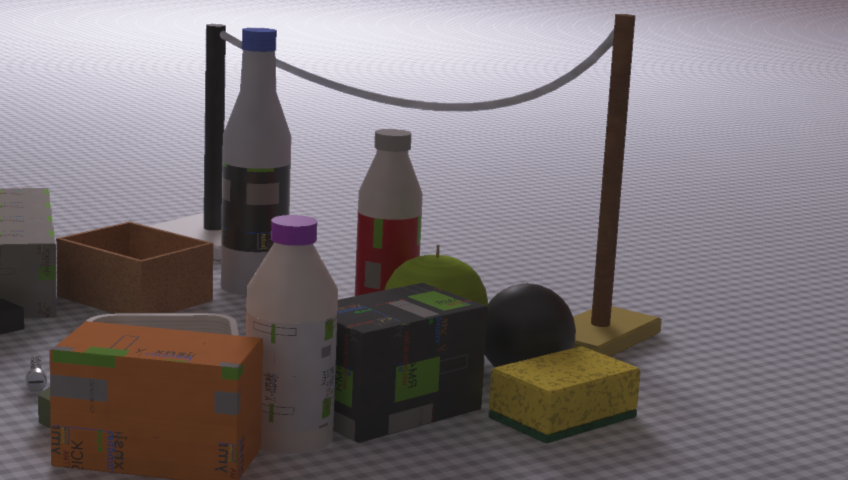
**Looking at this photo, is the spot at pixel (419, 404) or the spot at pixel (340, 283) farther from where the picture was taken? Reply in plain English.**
The spot at pixel (340, 283) sits farther back.

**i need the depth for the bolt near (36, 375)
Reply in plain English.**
Somewhere near 1.11 metres.

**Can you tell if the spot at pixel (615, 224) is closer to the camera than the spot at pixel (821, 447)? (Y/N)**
N

